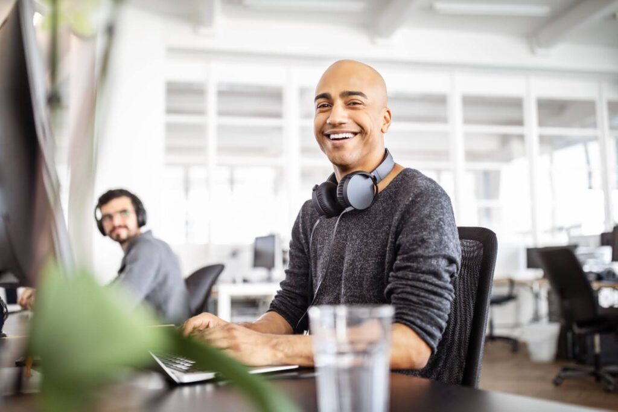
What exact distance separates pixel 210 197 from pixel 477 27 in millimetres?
3688

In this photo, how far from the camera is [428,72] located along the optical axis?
7039 mm

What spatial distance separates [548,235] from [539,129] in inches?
53.5

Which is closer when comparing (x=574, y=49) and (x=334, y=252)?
(x=334, y=252)

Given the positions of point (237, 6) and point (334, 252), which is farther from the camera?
point (237, 6)

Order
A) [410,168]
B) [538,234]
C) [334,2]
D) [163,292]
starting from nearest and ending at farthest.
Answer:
[410,168] → [163,292] → [334,2] → [538,234]

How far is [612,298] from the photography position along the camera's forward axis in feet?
24.1

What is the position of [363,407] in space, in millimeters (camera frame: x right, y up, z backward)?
(39, -143, -406)

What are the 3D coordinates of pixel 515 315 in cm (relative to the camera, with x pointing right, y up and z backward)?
(256, -136, -709)

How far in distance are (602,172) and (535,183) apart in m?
0.94

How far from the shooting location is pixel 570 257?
379 cm

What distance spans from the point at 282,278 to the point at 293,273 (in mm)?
4315

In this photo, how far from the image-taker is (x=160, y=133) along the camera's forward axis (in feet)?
20.1

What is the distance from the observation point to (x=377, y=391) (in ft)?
1.36

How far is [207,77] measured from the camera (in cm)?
655

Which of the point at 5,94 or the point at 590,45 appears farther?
the point at 590,45

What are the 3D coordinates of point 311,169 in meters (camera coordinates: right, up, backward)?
(0.04, 0.78, -12.16)

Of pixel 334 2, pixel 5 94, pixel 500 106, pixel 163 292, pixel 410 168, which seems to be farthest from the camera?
pixel 500 106

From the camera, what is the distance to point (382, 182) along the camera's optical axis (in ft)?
4.33

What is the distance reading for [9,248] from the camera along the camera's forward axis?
0.82 ft

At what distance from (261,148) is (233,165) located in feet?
17.0

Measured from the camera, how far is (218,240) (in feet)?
21.2

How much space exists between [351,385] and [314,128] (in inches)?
43.8
